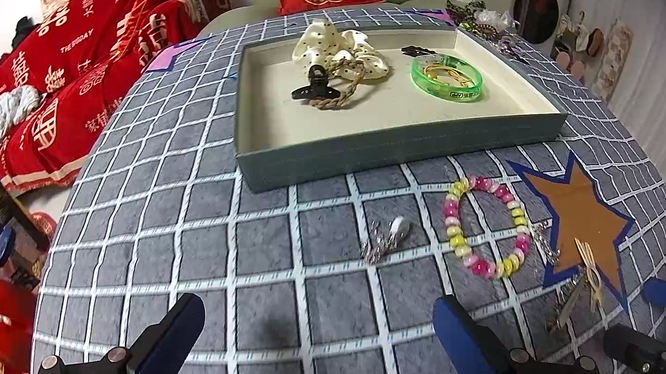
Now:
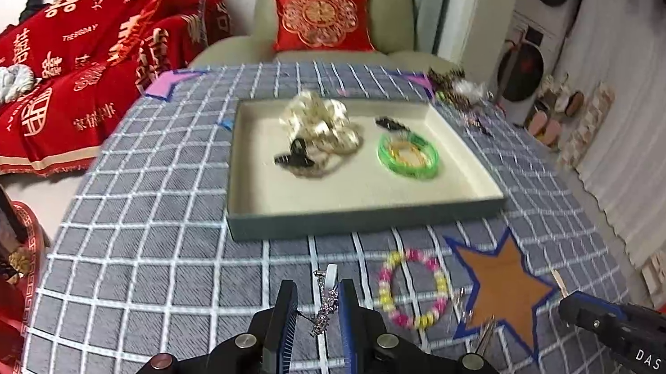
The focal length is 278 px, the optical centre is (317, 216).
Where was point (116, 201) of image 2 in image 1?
[116, 176]
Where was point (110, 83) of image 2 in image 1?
[115, 79]
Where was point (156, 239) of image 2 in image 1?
[159, 206]
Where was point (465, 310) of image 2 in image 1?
[550, 249]
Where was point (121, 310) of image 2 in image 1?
[122, 297]
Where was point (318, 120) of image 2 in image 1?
[337, 50]
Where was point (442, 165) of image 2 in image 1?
[486, 87]
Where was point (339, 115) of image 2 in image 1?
[360, 42]
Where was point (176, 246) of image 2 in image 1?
[182, 209]
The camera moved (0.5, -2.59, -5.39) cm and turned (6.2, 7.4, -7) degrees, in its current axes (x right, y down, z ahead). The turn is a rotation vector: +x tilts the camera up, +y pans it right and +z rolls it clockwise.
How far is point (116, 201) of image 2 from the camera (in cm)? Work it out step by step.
Same point in image 1: (116, 176)
Lens distortion: too large to triangulate
Depth by eye ≈ 25.0 cm
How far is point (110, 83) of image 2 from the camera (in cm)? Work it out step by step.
Same point in image 1: (115, 79)
Lens distortion: too large to triangulate
Depth by eye ≈ 77.8 cm
